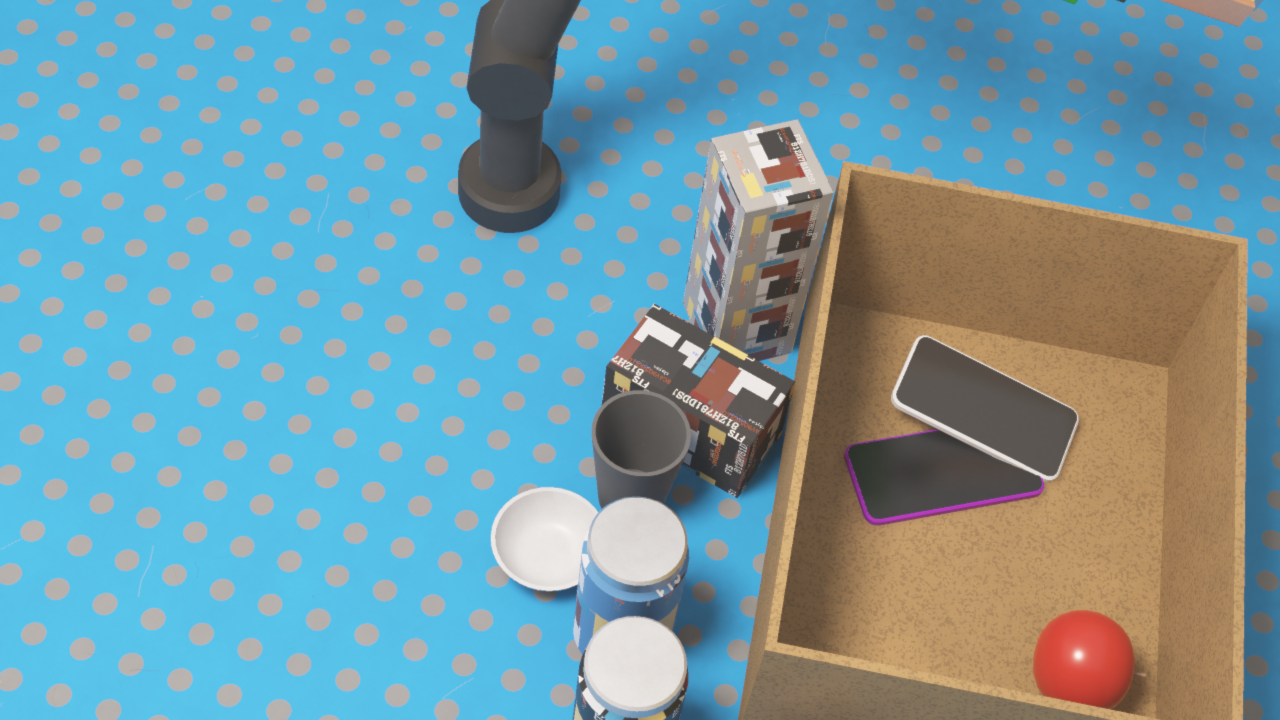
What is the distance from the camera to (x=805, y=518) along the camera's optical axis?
1.45 meters

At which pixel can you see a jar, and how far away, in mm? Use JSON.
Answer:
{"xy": [630, 566], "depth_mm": 1259}

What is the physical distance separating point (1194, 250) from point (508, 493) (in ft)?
1.76

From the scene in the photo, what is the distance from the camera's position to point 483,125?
1506 millimetres

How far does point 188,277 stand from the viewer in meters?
1.53

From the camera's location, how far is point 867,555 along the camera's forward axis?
1437mm

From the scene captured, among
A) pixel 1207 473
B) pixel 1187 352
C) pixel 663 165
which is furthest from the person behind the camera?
pixel 663 165

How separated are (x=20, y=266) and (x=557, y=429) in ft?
1.46

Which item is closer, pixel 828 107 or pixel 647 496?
pixel 647 496

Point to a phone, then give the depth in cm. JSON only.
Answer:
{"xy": [931, 477], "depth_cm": 146.8}

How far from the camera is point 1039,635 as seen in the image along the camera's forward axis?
53.97 inches

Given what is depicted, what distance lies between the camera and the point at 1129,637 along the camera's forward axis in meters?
1.42

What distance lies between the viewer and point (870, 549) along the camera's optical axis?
1440 millimetres

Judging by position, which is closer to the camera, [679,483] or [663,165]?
[679,483]

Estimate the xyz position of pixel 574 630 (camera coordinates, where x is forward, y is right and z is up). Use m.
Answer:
(1.373, -0.046, -0.192)

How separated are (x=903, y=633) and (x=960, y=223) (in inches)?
12.11

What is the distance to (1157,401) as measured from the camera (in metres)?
1.53

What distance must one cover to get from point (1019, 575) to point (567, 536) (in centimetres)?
33.7

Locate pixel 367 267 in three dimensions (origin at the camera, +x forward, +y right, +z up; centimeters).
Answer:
(154.6, -21.7, 7.4)
